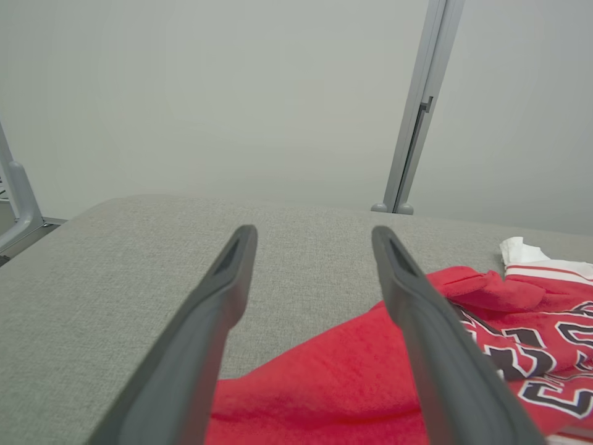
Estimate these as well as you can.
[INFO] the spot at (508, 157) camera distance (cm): 68.3
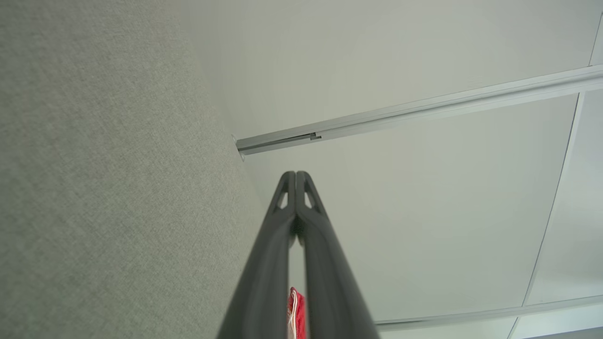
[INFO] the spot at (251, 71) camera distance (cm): 65.9
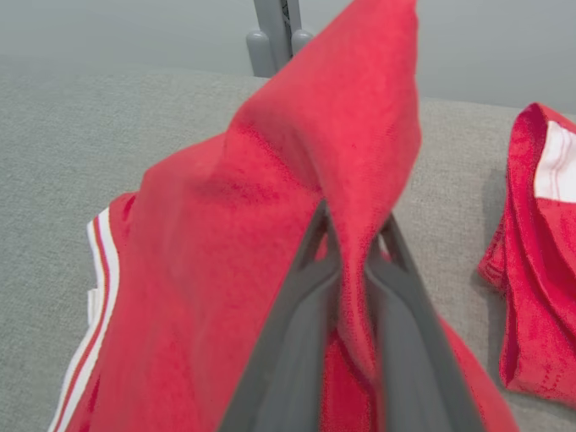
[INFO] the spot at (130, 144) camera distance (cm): 33.0
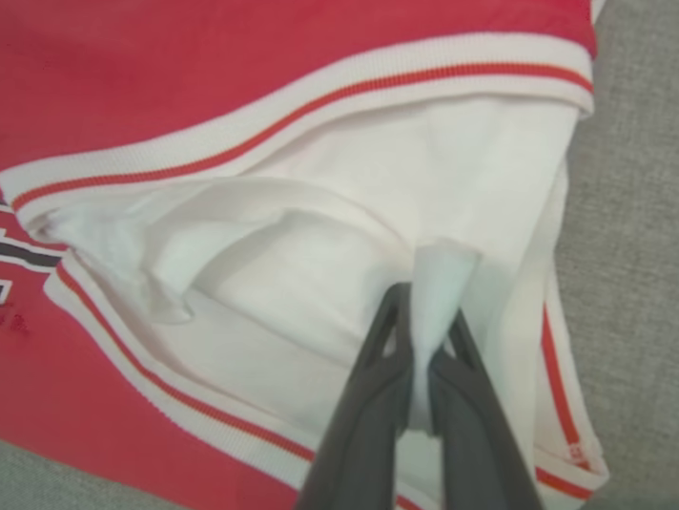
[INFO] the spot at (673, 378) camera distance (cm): 11.3
